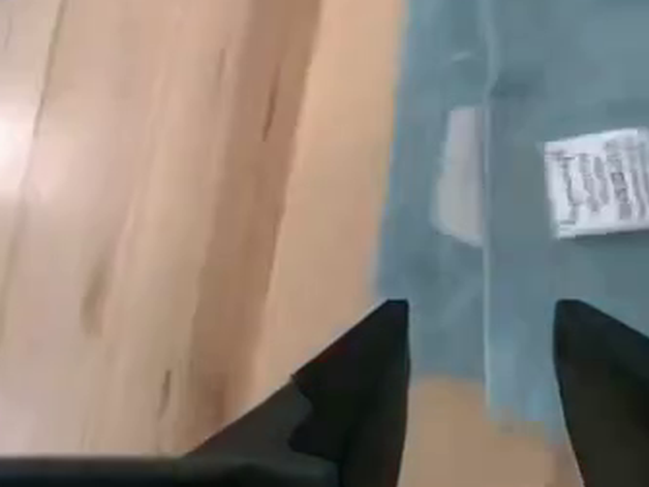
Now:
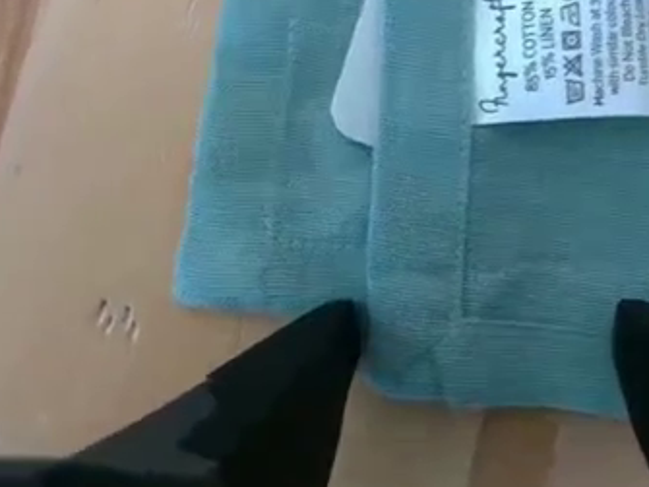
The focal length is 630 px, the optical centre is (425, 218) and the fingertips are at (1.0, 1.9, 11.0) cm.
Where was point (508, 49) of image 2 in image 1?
[573, 186]
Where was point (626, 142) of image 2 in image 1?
out of view
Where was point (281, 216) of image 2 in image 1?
[431, 303]
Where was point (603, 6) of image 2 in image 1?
[637, 155]
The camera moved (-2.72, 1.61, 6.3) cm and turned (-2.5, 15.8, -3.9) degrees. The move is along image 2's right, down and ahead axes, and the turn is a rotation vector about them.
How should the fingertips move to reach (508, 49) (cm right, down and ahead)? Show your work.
In image 1: (573, 186)
Lens distortion: small
With the camera's turn undone = (573, 186) rotated by (2.5, -15.8, 3.9) degrees = (400, 163)
Shift in y = 163 − 49 = 114 px
Pixels from centre = 163 − 218 = -55 px
Depth = (focal length × move down − pixels from centre × move ahead) / shift = (630 × 1.61 − (-55) × 6.3) / 114 = (1014.3 − (-346.5)) / 114 = 1360.8 / 114 = 11.9 cm
Right of the camera = (x − centre x) × depth / focal length = (508 − 425) × 11.9 / 630 = 1.6 cm
Down from the camera = (y − centre y) × depth / focal length = (49 − 218) × 11.9 / 630 = -3.2 cm
Offset = (right, down, depth) − fingertips = (1.6, -3.2, 11.9) − (1.0, 1.9, 11.0) = (0.6, -5.1, 0.9) cm
Is that point where the fingertips would close? no
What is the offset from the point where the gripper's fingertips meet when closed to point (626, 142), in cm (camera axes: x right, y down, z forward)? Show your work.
In image 1: out of view, so can't triangulate
Depth by eye ≈ 11.2 cm
Right of the camera = (x − centre x) × depth / focal length = (626 − 425) × 11.2 / 630 = 3.6 cm
Down from the camera = (y − centre y) × depth / focal length = (142 − 218) × 11.2 / 630 = -1.4 cm
Offset = (right, down, depth) − fingertips = (3.6, -1.4, 11.2) − (1.0, 1.9, 11.0) = (2.6, -3.3, 0.2) cm
Is that point where the fingertips would close? no
